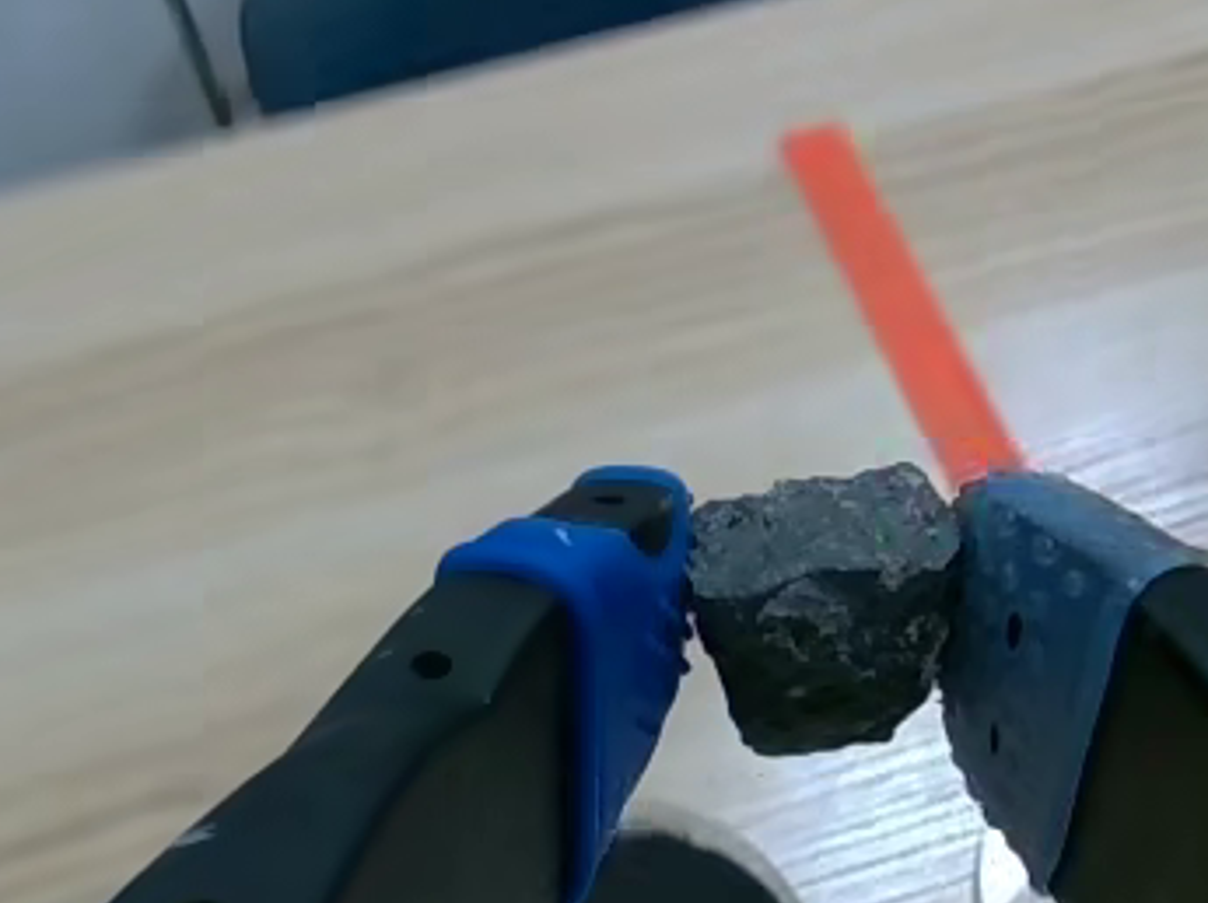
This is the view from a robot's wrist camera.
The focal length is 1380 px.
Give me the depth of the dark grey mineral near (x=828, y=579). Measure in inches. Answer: Around 5.0 in.
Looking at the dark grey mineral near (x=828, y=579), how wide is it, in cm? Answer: Around 2.4 cm.
